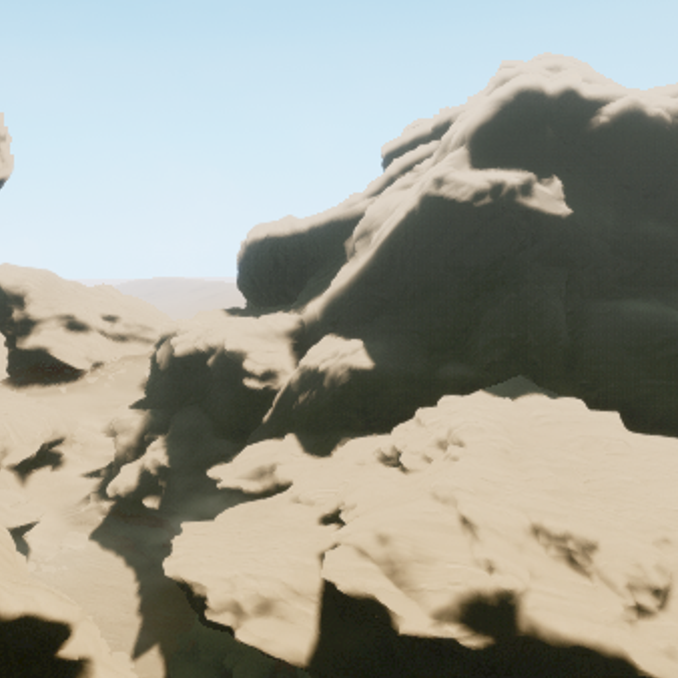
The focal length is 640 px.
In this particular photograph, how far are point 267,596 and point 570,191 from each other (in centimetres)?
5100

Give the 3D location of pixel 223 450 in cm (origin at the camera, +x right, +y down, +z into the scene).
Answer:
(-1190, 1122, 6425)

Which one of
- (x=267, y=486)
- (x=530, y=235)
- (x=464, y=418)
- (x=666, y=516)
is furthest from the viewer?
(x=530, y=235)

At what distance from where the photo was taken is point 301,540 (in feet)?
125

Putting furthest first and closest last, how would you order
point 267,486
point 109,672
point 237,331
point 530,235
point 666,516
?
point 237,331
point 530,235
point 267,486
point 666,516
point 109,672

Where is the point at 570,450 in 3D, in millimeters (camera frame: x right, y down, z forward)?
(14605, 7149, 45060)

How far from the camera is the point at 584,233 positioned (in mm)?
65078

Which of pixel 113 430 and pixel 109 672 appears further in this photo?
pixel 113 430

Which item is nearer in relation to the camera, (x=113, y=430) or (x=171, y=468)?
(x=171, y=468)

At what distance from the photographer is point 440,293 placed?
2573 inches

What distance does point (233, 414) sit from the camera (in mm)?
69095

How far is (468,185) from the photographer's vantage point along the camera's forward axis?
6546 centimetres

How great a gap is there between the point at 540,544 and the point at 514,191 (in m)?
38.1

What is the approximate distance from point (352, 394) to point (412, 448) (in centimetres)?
1337

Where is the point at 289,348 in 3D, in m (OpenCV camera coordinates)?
(-5.76, 0.95, 70.98)

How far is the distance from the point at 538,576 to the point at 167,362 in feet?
174

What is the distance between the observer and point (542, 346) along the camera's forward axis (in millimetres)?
59868

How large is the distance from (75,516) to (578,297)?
54666mm

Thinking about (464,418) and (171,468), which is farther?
(171,468)

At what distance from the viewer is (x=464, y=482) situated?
38056 mm

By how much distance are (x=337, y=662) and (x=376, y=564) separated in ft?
16.4

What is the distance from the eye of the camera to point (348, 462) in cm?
4913

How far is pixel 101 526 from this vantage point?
6249cm
